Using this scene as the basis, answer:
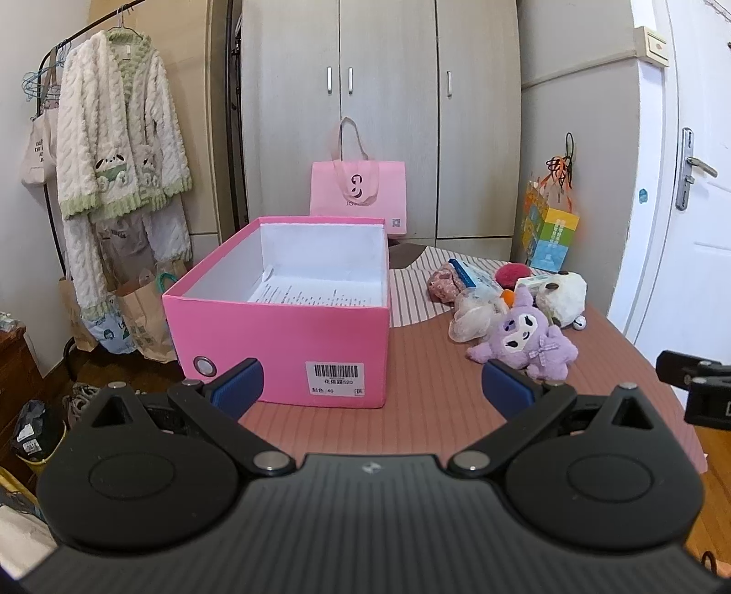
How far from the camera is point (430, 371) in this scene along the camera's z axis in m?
0.361

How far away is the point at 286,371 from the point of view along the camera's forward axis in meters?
0.289

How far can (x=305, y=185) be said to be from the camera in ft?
3.856

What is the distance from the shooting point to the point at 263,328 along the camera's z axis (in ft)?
0.892

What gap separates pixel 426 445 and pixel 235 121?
1402mm

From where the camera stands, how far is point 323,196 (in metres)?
1.093

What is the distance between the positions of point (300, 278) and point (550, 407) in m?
0.514

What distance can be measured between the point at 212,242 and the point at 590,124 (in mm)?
1445

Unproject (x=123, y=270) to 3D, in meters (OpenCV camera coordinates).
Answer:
(-1.184, -0.057, 1.331)

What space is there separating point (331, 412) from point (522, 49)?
4.891ft

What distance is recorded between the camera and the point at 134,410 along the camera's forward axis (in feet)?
0.224

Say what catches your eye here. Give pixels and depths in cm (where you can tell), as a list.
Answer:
- purple plush (530, 343): 34.4 cm
- striped cloth (421, 283)
- open pink box (279, 338): 27.5 cm
- pink tote (359, 192): 109.7 cm
- clothes rack (50, 215)
- colourful bag (548, 233): 88.2 cm

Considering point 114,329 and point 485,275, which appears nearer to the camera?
point 485,275

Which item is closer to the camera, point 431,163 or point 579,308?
point 579,308

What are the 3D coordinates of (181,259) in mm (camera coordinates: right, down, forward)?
(-777, -92, 1257)

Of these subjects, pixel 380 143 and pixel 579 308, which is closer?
pixel 579 308

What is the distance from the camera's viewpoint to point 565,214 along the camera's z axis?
836 mm

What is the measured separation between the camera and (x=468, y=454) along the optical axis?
62 mm
